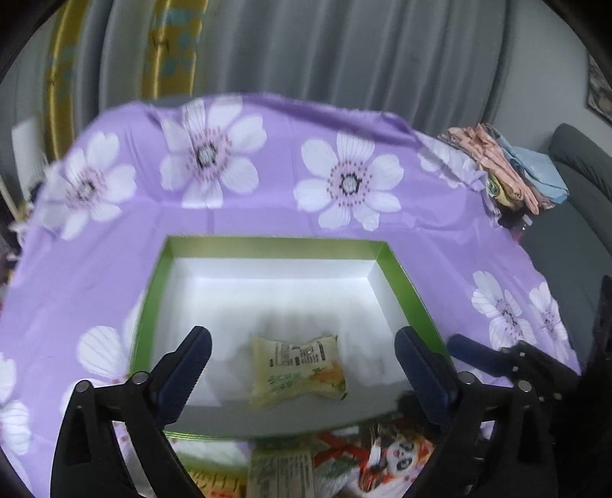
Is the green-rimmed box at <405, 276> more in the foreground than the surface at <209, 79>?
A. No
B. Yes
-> B.
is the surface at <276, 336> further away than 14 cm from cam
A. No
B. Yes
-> B.
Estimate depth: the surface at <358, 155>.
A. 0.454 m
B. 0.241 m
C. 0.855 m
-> A.
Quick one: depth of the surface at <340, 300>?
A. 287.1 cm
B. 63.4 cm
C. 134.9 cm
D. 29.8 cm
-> D.
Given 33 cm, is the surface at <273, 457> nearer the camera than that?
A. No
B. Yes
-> B.
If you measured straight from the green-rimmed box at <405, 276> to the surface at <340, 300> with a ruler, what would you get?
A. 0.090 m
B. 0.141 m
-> A.
